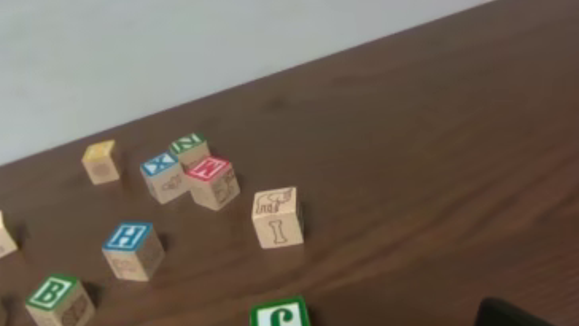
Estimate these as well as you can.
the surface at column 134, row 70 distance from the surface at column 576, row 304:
18.6 inches
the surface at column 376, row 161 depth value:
17.1 inches
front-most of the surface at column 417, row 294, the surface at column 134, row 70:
The surface at column 417, row 294
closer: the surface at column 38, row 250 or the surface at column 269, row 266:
The surface at column 269, row 266
